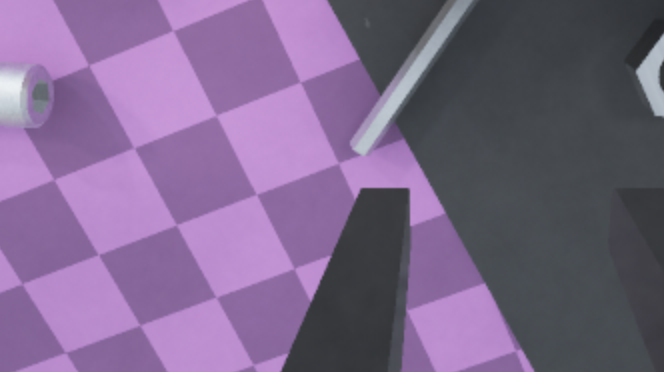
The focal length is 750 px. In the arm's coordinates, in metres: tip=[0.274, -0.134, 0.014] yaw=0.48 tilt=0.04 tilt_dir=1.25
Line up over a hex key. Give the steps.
Hex key: pixel (439, 29)
Going straight down, the gripper lands at: (467, 52)
Gap right in the image ≈ -0.009 m
Gap up in the image ≈ 0.008 m
Image right, in the arm's axes = (cos(yaw), sin(yaw)) = (cos(0.48), sin(0.48)) = (0.887, 0.462)
Image up, in the arm's axes = (-sin(yaw), cos(yaw)) = (-0.462, 0.887)
Move = gap right × image right + gap up × image up = -0.009 × (0.887, 0.462) + 0.008 × (-0.462, 0.887) = (-0.012, 0.003) m
New position = tip + move = (0.274, -0.134) + (-0.012, 0.003) = (0.262, -0.131) m
Length of the move = √((-0.012)² + 0.003²) = 0.012 m
Lined up to begin with (within 0.02 m)? 0.012 < 0.02, so yes
